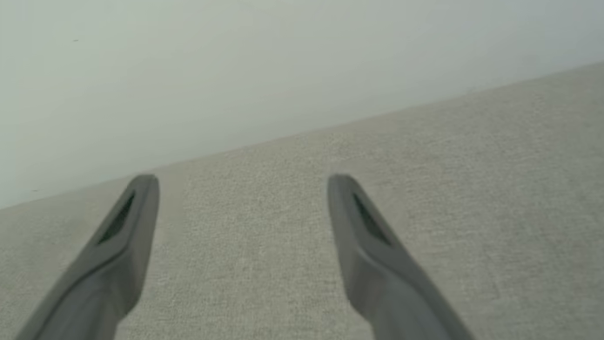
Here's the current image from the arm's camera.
Work out how far the spot at pixel (78, 134) is from the camera's viewpoint. Report lengths in mm. Tell me briefly.
=> The depth of the spot at pixel (78, 134) is 678mm.
Work out how far the spot at pixel (436, 338) is from the camera's viewpoint. Report lengths in mm. Tell me briefly.
=> The depth of the spot at pixel (436, 338) is 68mm.
Work out how far the spot at pixel (44, 37) is from the camera's viewpoint. Report lengths in mm. Tell me briefly.
=> The depth of the spot at pixel (44, 37) is 581mm.
Work out how far the spot at pixel (590, 28) is from the camera's viewpoint. Report lengths in mm. Tell me briefly.
=> The depth of the spot at pixel (590, 28) is 555mm.
Work out how far the spot at pixel (298, 89) is from the camera's viewpoint. Report lengths in mm. Tell me briefly.
=> The depth of the spot at pixel (298, 89) is 612mm.
Work out how far the spot at pixel (553, 180) is from the camera's viewpoint. Report lengths in mm. Tell me briefly.
=> The depth of the spot at pixel (553, 180) is 306mm.
How far off is the spot at pixel (470, 165) from whoever took this picture, in mm? Tell me briefly.
=> The distance from the camera to the spot at pixel (470, 165) is 341mm.
